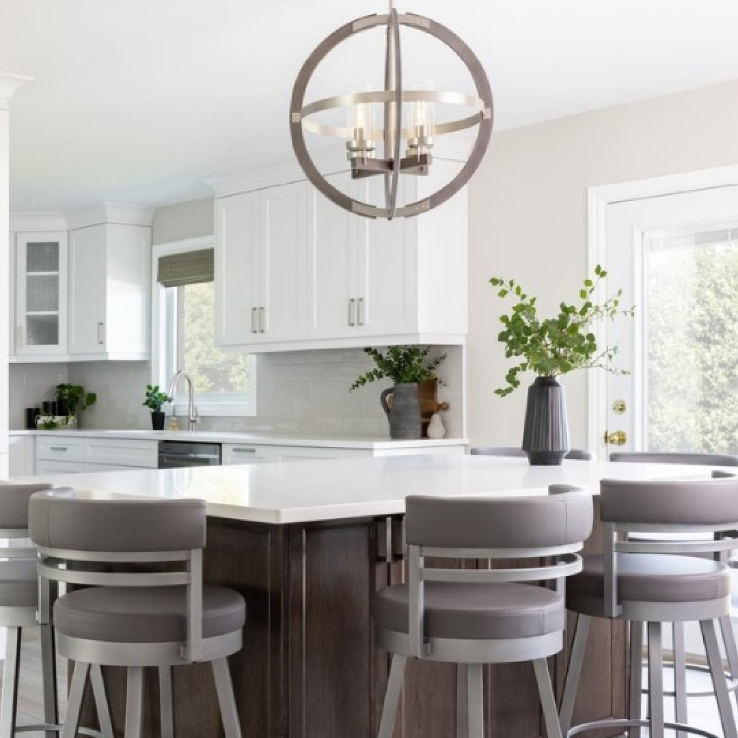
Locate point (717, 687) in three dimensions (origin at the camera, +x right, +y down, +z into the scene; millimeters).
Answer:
(876, 801, 2787)

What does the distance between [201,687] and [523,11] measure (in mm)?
2434

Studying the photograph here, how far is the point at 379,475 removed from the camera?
313cm

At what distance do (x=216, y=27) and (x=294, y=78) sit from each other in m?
0.68

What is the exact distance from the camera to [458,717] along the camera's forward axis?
244 cm

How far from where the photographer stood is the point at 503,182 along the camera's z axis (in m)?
5.50

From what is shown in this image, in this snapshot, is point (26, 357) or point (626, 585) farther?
point (26, 357)

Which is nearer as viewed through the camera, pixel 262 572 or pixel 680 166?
pixel 262 572

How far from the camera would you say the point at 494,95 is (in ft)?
15.8

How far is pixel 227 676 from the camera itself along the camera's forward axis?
2.39 m

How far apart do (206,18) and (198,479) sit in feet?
5.59

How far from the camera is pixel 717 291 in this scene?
4.73 meters

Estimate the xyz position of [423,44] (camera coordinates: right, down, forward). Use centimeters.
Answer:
(20, -120, 410)

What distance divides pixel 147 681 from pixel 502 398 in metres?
2.95

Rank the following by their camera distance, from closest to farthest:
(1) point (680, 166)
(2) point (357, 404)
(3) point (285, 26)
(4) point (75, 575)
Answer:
(4) point (75, 575)
(3) point (285, 26)
(1) point (680, 166)
(2) point (357, 404)

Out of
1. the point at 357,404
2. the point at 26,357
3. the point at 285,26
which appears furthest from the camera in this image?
the point at 26,357

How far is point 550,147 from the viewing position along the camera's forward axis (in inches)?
209

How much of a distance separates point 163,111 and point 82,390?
3.60 m

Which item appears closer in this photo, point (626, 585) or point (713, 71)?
point (626, 585)

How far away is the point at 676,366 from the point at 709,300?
0.33 metres

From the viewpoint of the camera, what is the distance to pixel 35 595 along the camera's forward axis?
9.07 ft

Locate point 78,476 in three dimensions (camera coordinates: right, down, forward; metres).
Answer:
(-0.83, 0.31, 3.15)

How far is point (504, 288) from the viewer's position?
217 inches
